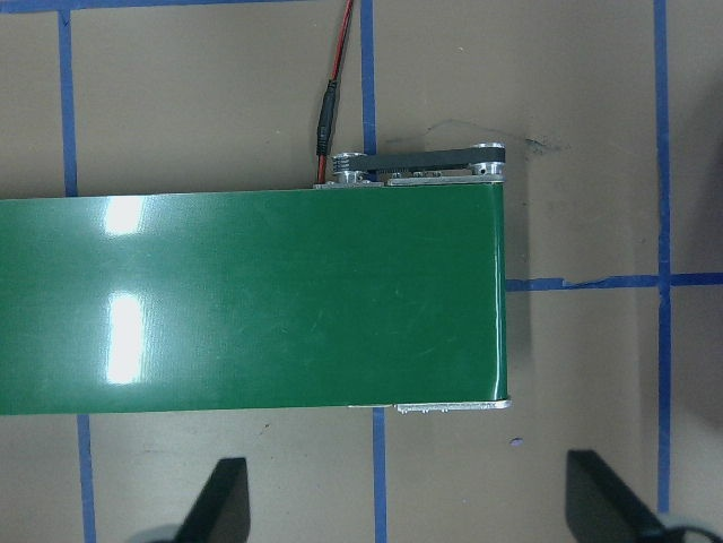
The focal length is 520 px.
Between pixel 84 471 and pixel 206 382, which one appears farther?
pixel 84 471

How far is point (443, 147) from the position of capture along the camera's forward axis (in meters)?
0.418

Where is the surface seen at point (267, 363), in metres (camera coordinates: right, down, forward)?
(-0.070, 0.066, 0.360)

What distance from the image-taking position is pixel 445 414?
0.429 m

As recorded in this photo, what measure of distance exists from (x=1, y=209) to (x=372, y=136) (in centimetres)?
26.9

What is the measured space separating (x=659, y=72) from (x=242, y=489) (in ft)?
1.449

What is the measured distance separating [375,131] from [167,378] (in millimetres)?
241

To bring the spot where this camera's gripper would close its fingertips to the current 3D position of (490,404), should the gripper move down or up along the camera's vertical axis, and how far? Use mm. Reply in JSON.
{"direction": "down", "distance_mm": 34}

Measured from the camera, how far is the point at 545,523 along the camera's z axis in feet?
1.426

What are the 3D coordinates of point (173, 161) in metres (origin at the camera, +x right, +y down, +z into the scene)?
(-0.156, -0.085, 0.417)

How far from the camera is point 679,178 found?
42.2 centimetres

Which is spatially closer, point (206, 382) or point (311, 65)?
point (206, 382)

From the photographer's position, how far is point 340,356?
0.360 metres

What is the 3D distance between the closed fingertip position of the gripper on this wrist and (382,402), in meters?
0.204

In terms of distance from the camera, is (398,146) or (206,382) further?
(398,146)

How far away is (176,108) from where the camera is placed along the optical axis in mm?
415

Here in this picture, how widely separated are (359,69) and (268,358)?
235 mm

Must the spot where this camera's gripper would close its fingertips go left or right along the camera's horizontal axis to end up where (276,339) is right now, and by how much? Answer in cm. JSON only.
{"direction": "left", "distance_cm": 7.4}

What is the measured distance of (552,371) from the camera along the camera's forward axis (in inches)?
16.87

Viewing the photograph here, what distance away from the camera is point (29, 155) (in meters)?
0.416

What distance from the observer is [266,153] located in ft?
1.369

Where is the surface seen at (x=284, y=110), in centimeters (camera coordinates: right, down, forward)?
(-6.7, -12.6, 41.6)

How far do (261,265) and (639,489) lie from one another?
36.1 cm

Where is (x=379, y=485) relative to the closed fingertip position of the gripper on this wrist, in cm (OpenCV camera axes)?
(-0.2, 11.9, 27.1)

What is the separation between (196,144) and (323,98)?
0.108 m
